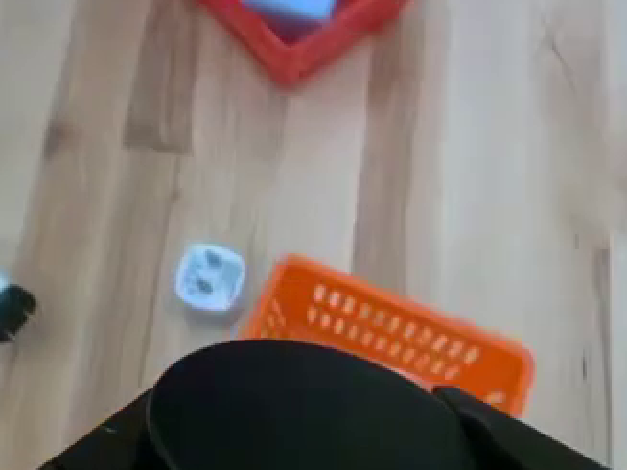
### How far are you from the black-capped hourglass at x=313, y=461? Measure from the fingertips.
About 0.029 meters.

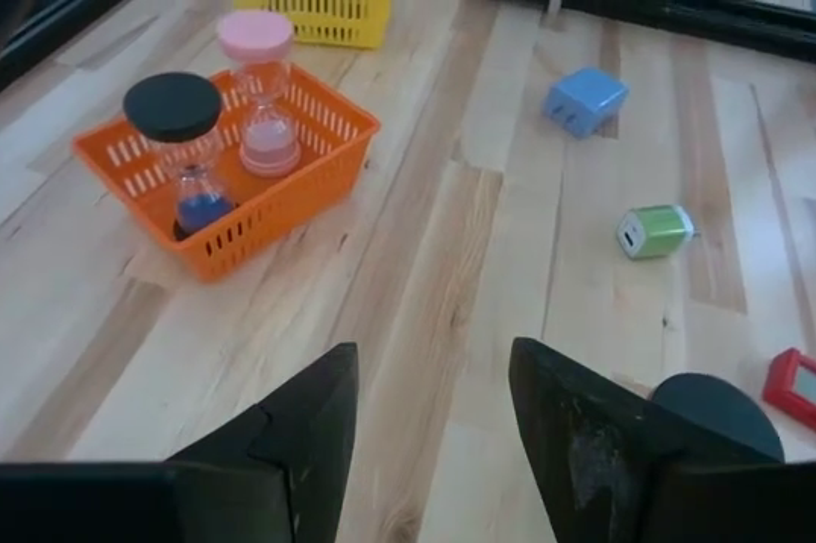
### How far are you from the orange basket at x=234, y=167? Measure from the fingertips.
About 0.293 meters.

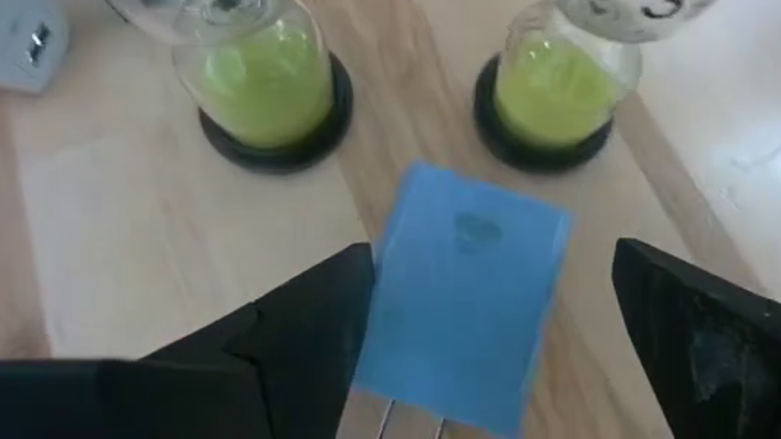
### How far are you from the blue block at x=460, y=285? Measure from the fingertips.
About 0.016 meters.

